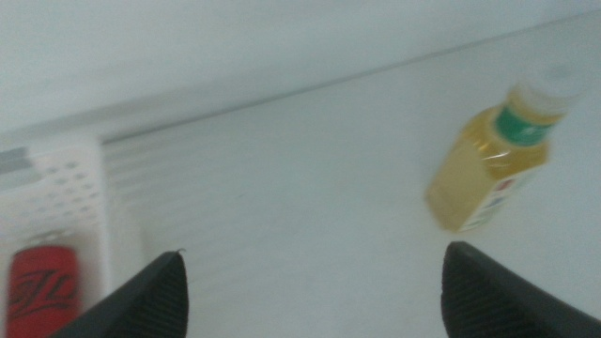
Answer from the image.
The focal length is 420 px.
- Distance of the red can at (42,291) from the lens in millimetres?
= 339
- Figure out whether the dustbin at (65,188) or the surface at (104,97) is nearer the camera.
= dustbin at (65,188)
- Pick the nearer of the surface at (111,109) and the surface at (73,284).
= surface at (73,284)
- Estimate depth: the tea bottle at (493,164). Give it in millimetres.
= 338
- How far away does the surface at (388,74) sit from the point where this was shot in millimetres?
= 544
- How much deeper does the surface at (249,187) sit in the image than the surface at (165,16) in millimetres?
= 81
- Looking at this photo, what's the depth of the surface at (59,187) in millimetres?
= 351
